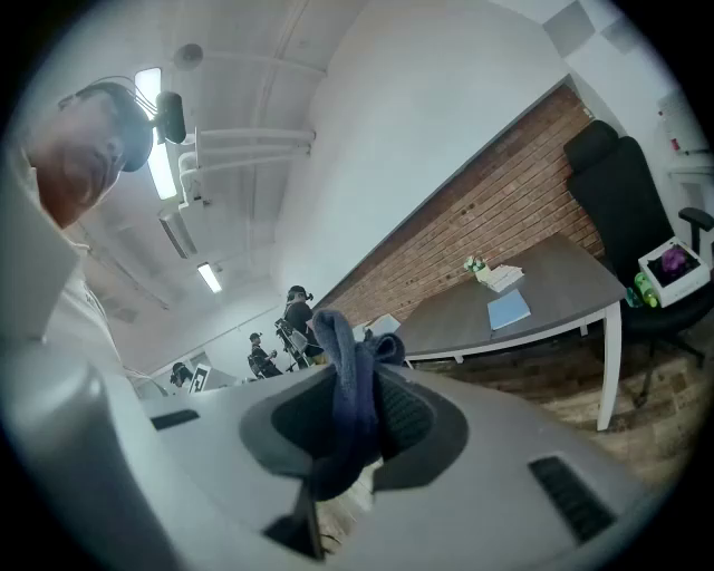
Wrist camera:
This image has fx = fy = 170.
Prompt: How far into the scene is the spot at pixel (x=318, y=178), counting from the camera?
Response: ~1.68 metres.

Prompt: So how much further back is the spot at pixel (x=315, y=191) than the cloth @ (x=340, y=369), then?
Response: ~1.71 metres.

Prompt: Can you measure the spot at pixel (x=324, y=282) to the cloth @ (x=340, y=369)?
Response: ~2.46 metres.

